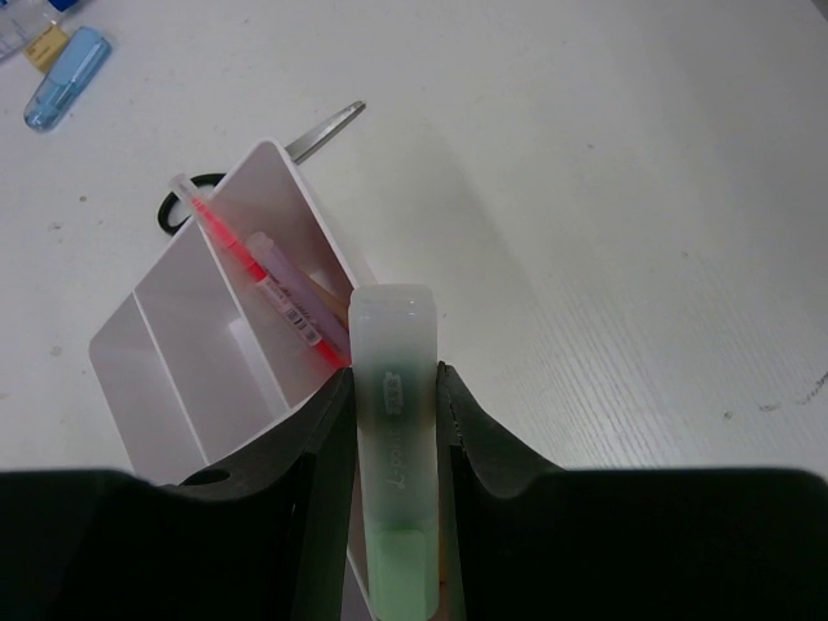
* **the blue marker @ (87, 51) maximum length (mm):** 85
* **the green marker @ (392, 316) camera range (mm):** 135
* **range to the blue marker @ (87, 51) (mm):** 368
